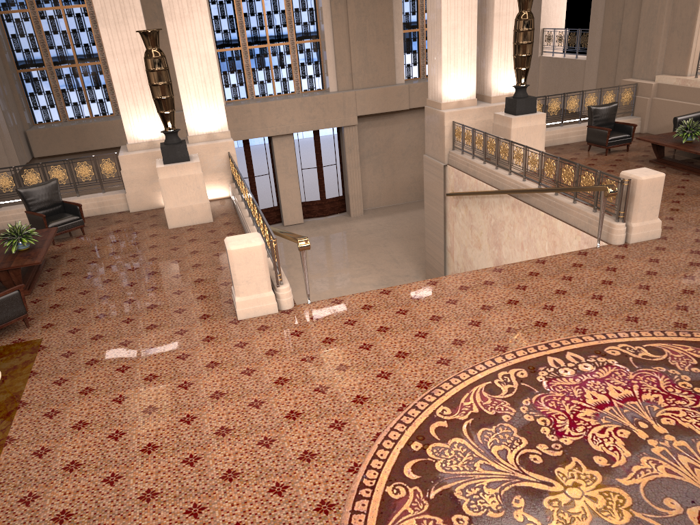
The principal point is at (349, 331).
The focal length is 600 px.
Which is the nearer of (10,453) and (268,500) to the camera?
(268,500)

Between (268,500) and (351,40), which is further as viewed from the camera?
(351,40)

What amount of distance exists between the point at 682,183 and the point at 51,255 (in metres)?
9.68

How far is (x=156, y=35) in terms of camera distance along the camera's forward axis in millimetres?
8538

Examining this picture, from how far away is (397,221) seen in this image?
18130mm

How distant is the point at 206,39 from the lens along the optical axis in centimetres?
991

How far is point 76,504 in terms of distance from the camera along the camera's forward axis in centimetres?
417

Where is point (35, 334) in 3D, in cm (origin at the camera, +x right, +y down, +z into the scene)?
(-342, 3, 657)

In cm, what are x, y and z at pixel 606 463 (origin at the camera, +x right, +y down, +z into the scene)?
(176, 90, 412)

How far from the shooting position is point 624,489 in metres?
3.90

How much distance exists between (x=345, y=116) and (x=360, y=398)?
14.1 meters

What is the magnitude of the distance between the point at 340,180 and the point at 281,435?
15.1m

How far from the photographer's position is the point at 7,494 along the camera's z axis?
4318mm

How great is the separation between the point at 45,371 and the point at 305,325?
101 inches

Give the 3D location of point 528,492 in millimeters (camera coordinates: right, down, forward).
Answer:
(1165, 1053, 3941)

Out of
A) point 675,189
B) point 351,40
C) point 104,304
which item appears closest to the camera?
point 104,304

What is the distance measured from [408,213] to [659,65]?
8.02m

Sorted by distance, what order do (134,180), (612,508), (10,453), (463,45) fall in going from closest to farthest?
(612,508) < (10,453) < (134,180) < (463,45)

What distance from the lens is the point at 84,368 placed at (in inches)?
229

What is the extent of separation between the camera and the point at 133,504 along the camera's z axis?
4123mm

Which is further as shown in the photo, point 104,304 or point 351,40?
point 351,40

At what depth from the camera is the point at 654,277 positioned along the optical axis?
259 inches

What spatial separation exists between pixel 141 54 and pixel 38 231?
11.5ft
